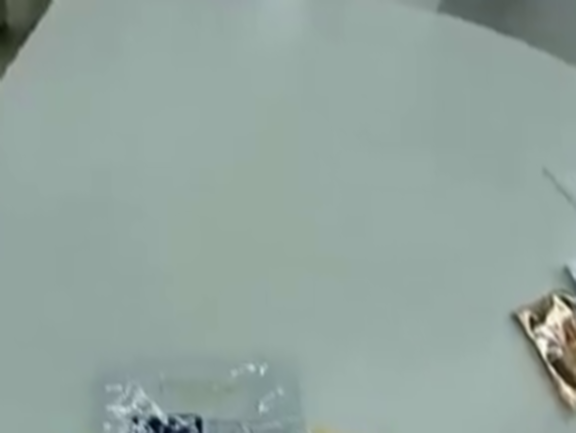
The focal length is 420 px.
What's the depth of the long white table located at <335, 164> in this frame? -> 9.1 in
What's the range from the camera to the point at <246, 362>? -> 5.6 in
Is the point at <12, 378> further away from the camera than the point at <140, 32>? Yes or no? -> no
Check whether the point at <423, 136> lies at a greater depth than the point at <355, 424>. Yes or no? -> yes
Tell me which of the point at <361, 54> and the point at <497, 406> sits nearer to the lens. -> the point at <497, 406>
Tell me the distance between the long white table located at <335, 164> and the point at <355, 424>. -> 5.5 in
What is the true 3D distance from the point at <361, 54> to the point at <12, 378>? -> 14.0 in
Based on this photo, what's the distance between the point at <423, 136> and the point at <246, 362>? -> 7.7 in
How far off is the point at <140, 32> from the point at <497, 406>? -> 15.3 in
